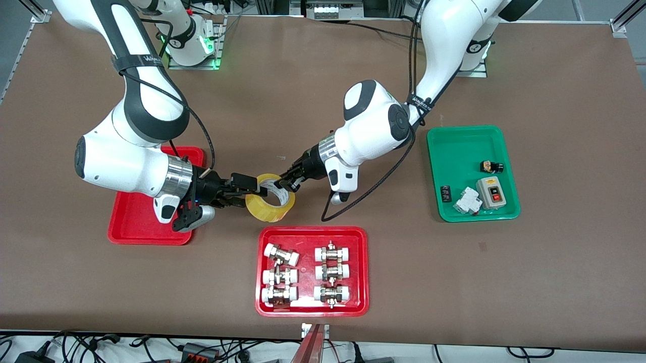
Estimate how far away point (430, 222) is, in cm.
107.2
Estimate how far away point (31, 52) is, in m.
1.307
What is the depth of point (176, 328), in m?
0.966
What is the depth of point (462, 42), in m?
0.634
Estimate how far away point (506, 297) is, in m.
0.998
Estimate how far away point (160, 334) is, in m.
0.968
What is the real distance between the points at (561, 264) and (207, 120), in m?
1.272
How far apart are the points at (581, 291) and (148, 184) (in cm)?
121.9
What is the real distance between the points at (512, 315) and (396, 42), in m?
1.041
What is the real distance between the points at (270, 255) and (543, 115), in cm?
108.4
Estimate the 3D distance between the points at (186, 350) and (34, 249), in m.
0.604
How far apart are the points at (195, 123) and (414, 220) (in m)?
0.838
